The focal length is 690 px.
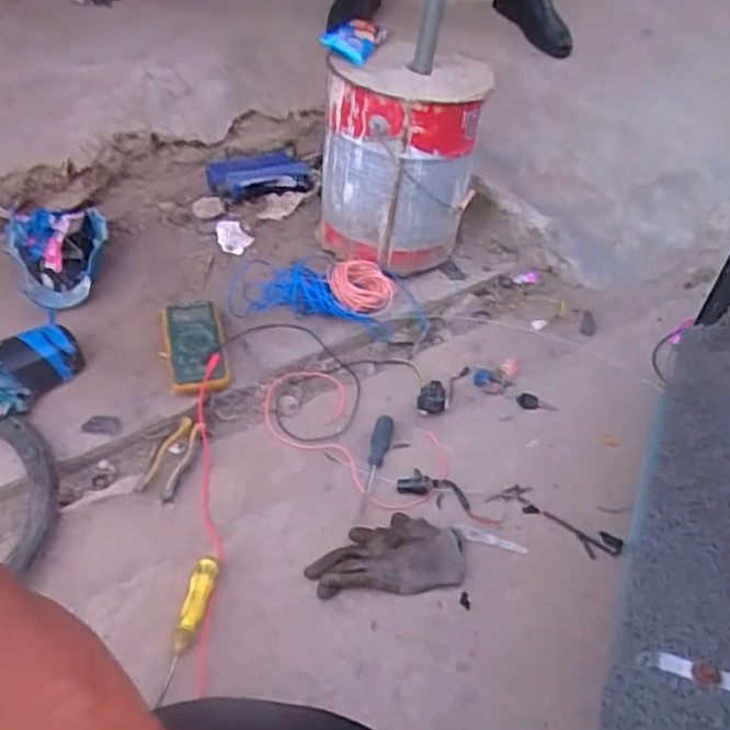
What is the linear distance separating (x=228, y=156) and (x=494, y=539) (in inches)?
41.80

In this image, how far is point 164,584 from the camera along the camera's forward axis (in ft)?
2.866

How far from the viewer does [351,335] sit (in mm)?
1262

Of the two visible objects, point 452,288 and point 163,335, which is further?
point 452,288

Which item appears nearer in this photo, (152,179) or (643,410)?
(643,410)

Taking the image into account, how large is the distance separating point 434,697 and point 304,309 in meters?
0.699

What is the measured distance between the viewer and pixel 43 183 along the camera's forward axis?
4.585ft

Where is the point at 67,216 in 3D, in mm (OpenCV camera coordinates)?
(-566, -282, 1302)

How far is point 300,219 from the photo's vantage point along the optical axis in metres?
1.538

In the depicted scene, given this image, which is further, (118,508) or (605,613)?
(118,508)

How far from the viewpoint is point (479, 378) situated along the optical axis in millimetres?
1184

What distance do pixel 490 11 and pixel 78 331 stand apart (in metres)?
1.672

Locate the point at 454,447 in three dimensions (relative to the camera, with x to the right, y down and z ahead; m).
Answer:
(0.135, 0.125, 1.040)

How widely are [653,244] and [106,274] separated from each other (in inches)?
43.39

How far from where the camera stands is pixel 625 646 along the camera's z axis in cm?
48.9

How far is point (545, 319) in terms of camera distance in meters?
1.319

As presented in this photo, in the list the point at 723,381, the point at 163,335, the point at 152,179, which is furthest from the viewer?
the point at 152,179

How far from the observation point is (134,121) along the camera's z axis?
1488 millimetres

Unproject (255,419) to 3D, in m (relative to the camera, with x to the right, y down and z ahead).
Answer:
(-0.179, 0.089, 1.127)

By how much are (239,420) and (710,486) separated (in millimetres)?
737

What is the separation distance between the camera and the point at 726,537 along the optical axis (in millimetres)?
549

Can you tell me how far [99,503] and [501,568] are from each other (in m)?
0.567

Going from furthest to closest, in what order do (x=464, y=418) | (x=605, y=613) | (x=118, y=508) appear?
(x=464, y=418)
(x=118, y=508)
(x=605, y=613)
